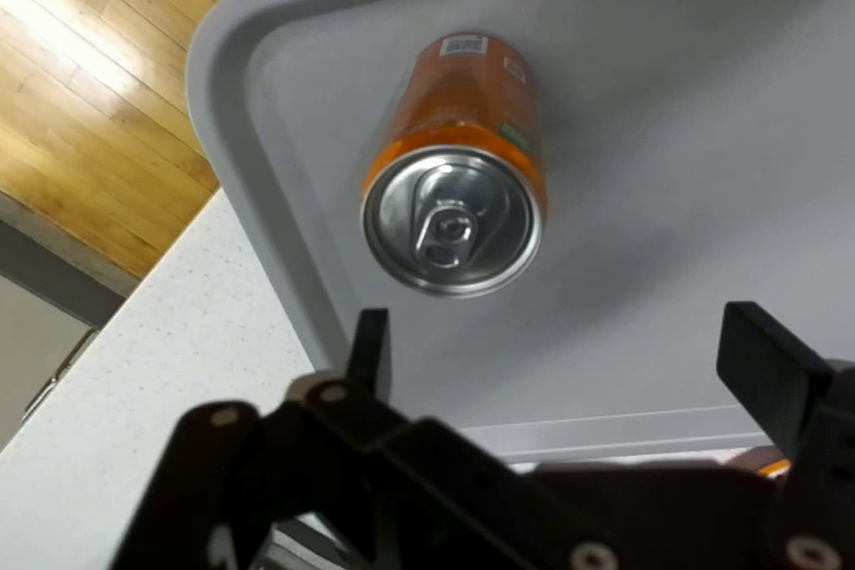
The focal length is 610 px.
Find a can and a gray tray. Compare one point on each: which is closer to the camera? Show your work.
Can: at (455, 192), depth ~ 17.5 cm
Gray tray: at (757, 85), depth ~ 25.1 cm
Depths: 17.5 < 25.1
Closer: can
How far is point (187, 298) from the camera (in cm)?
35.3
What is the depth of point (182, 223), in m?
1.400
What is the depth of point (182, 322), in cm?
36.4
